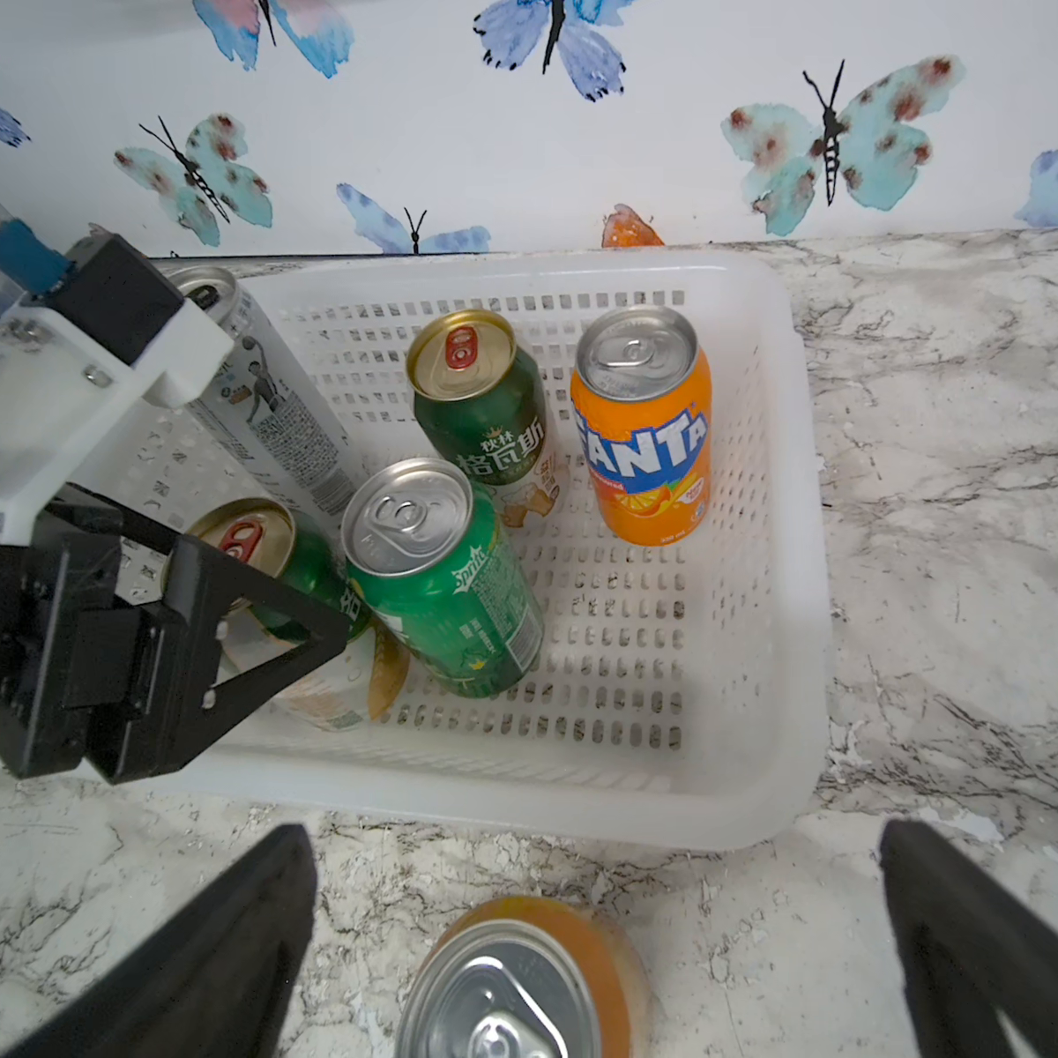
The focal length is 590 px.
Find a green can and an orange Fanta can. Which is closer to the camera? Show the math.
Green can: at (435, 567), depth ≈ 21.8 cm
Orange Fanta can: at (641, 372), depth ≈ 25.0 cm
Comparison: 21.8 < 25.0
Closer to the camera: green can
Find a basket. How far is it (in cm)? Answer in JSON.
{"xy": [659, 740], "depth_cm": 28.4}
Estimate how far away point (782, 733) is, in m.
0.185
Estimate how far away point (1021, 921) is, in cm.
7.4
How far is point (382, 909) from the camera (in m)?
0.270
